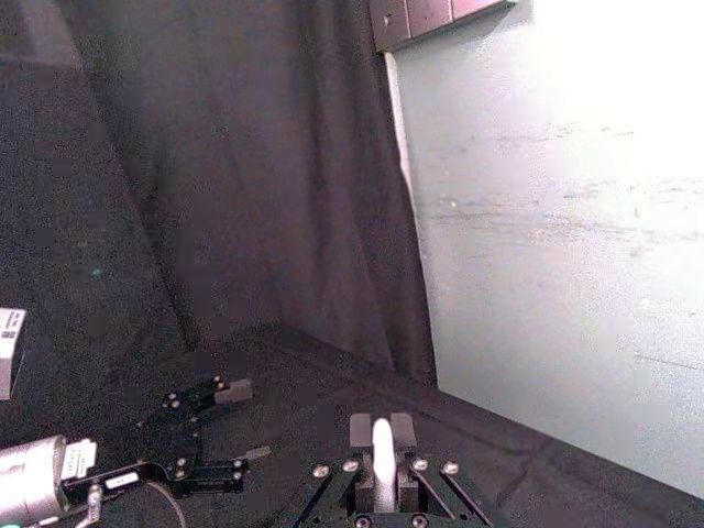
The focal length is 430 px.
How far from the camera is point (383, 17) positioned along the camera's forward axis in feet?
2.512

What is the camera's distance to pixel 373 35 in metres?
0.794

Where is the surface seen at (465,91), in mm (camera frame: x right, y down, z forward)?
(195, -294, 733)

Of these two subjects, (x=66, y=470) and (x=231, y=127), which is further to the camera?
(x=231, y=127)

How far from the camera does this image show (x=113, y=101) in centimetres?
67.3

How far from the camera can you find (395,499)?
13.0cm

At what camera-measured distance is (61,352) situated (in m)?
0.688

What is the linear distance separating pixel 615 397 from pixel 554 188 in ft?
1.159

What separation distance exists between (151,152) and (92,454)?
526mm

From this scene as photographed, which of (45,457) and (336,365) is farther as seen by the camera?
(336,365)

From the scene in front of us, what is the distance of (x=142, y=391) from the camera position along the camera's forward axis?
2.318ft

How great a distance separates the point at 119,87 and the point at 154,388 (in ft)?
1.590

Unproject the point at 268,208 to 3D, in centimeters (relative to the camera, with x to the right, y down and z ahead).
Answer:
(-15.8, -10.8, 83.5)

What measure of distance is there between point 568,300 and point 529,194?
18.6cm

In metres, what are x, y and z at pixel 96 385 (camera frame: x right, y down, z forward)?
(-0.432, 0.205, 0.727)

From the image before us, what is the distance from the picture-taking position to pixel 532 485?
39.2 cm

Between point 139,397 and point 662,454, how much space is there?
0.827m

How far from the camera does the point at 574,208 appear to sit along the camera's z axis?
65.5 cm

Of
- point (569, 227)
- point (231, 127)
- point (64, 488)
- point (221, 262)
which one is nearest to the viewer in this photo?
point (64, 488)

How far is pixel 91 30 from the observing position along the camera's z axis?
0.642 meters

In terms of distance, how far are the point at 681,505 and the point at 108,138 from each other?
0.825 meters

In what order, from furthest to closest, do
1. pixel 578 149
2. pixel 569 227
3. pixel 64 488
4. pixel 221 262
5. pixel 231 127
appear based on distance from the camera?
pixel 221 262, pixel 231 127, pixel 569 227, pixel 578 149, pixel 64 488

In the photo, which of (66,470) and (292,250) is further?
(292,250)
